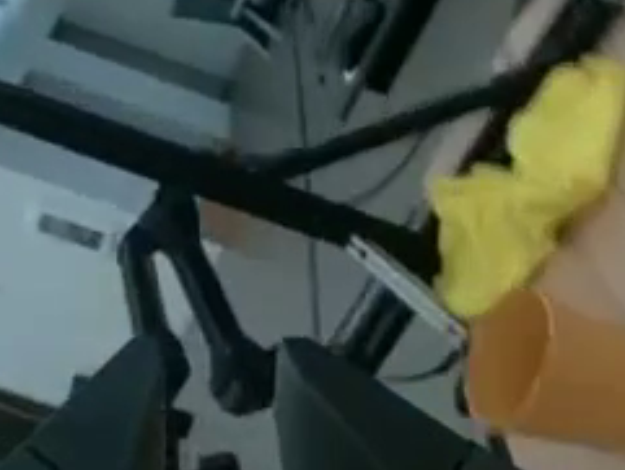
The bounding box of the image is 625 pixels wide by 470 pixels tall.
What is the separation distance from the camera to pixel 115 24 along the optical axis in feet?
16.21

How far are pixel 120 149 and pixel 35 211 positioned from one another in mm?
4611

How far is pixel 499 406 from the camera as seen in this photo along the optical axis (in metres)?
0.54

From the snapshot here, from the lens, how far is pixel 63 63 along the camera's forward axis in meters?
4.94

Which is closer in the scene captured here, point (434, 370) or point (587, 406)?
point (587, 406)

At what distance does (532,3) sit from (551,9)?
0.06m

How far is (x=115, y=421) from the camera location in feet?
0.26

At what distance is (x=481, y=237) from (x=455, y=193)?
55 mm

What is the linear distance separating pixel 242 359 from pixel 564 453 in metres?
0.45

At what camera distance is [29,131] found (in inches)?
31.83

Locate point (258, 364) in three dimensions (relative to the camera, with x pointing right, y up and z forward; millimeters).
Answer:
(-69, -156, 1019)

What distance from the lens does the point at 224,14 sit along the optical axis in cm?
465.9

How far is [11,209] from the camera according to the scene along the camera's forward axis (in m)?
5.13

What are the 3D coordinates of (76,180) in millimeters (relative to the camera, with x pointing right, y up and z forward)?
(-1503, 347, 5188)

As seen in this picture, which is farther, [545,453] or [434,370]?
[434,370]

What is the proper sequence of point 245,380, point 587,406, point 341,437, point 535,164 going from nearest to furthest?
point 341,437 < point 587,406 < point 535,164 < point 245,380

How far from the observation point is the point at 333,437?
0.290 feet

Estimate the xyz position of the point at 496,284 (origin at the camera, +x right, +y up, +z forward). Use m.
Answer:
(0.157, -0.043, 0.786)

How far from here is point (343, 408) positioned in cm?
8.8

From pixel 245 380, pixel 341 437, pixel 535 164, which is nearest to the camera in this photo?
pixel 341 437

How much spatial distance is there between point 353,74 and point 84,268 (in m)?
4.32

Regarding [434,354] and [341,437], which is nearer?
[341,437]

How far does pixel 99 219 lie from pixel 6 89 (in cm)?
457.1
